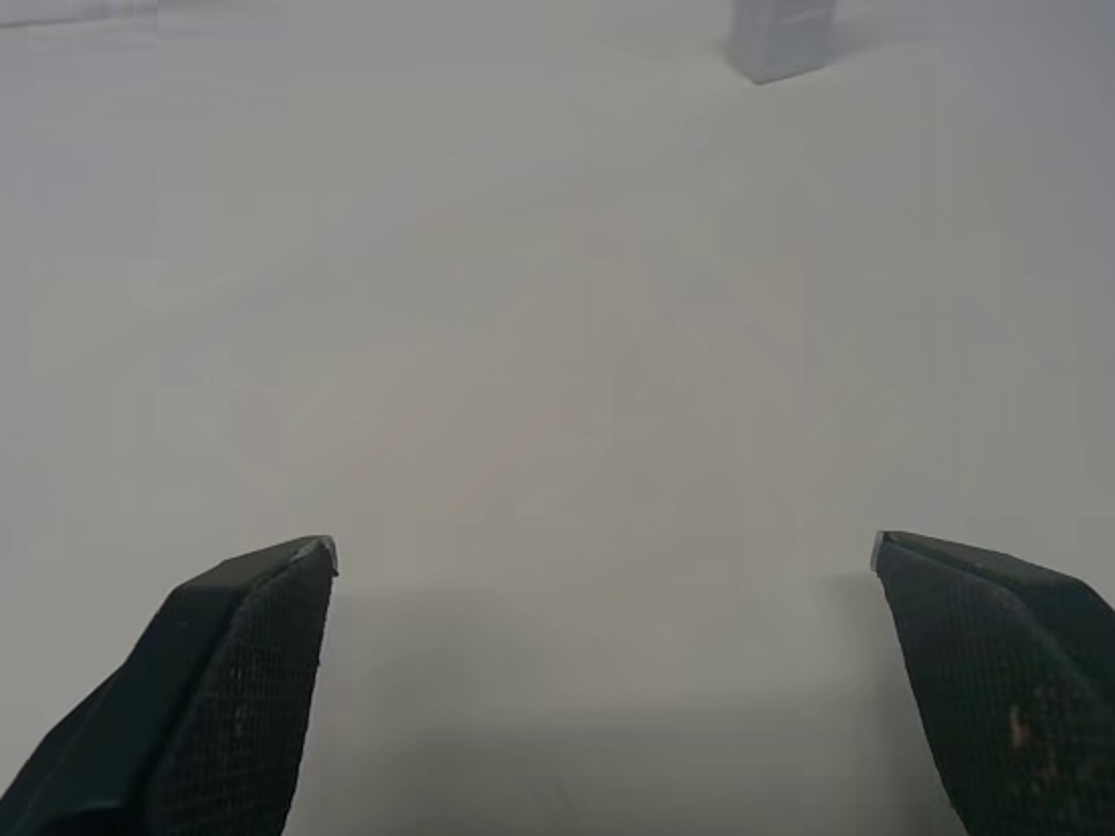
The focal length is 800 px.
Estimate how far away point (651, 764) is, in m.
0.100
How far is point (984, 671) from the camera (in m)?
0.075
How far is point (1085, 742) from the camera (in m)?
0.062
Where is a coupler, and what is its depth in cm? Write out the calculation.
Location: (784, 37)
Endpoints: (728, 42), (831, 42)
Size in the image = 831 - 728 = 103 px
Physical size ≈ 2.6 cm
Depth = focal length × physical size / size in the image = 800 × 2.6 / 103 = 20.2 cm
